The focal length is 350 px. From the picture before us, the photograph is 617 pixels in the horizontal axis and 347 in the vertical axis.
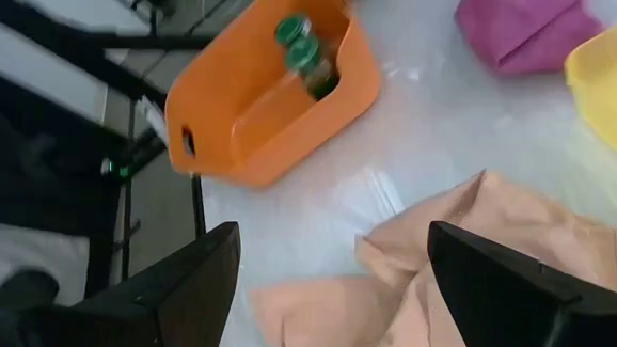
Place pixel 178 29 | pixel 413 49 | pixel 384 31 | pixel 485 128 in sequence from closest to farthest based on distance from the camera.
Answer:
pixel 485 128
pixel 413 49
pixel 384 31
pixel 178 29

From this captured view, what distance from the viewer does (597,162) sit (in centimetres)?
28.7

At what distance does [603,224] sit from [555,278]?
0.261 metres

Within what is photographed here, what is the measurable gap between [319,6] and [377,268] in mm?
337

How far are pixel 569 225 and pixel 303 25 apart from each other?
1.059 ft

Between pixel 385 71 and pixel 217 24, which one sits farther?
pixel 217 24

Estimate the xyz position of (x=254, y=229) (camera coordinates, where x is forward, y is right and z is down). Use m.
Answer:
(0.472, -0.074, 0.076)

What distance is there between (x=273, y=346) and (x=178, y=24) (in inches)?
118.22

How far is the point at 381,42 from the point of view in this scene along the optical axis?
473 mm

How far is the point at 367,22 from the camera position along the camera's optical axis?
19.78 inches

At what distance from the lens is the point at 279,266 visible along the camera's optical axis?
42.6 cm

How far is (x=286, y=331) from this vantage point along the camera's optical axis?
37.0 centimetres

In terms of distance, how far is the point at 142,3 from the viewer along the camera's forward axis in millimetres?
3063

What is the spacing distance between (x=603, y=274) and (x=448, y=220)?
111mm

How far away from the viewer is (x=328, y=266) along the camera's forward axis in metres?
0.389

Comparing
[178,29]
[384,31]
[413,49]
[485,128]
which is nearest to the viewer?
[485,128]

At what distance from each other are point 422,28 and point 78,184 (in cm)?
251.1

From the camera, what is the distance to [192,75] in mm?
498

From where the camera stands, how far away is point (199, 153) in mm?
476

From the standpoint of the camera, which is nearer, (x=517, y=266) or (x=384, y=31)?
(x=517, y=266)

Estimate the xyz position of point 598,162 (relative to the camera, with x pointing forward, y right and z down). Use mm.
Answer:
(286, 239, -9)

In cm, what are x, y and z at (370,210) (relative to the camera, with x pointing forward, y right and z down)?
(38.5, 6.9, 4.1)
